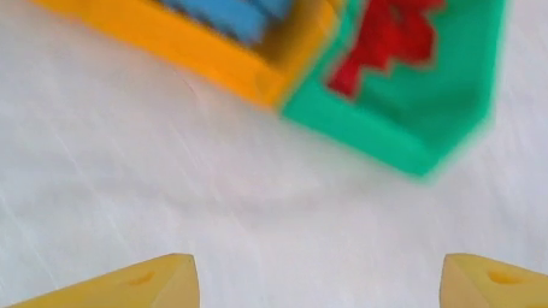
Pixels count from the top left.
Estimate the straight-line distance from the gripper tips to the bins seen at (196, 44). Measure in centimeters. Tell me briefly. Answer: Something like 19.6 centimeters.
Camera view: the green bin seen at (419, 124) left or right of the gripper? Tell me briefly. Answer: Right, judging by the image.
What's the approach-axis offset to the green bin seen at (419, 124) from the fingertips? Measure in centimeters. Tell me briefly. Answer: 23.6 centimeters.
